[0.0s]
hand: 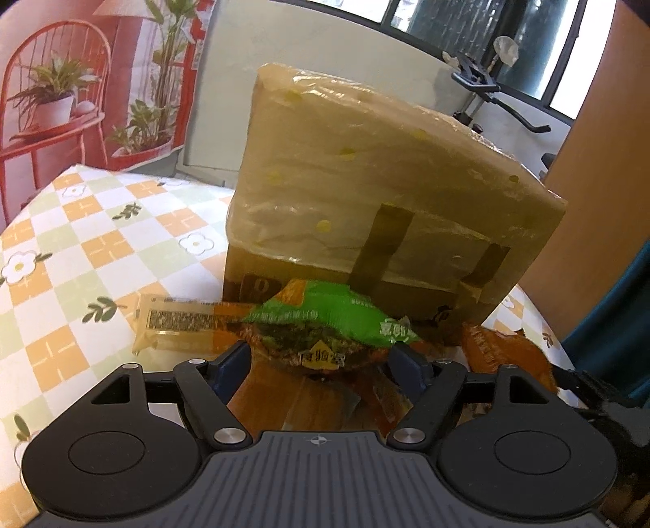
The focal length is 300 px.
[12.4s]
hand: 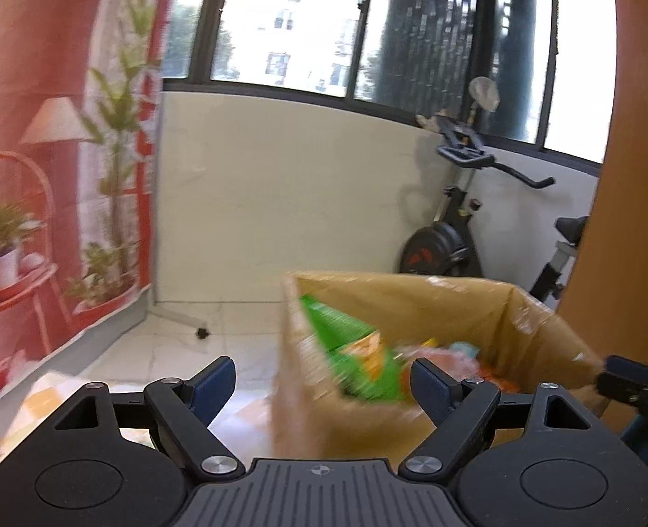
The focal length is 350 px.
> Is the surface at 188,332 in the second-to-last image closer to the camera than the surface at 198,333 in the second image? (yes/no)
yes
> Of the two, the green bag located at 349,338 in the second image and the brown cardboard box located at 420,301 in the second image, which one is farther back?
brown cardboard box
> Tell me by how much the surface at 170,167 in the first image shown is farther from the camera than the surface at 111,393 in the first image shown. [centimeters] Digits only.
120.3
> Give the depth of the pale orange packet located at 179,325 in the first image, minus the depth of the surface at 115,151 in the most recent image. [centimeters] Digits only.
-71.2
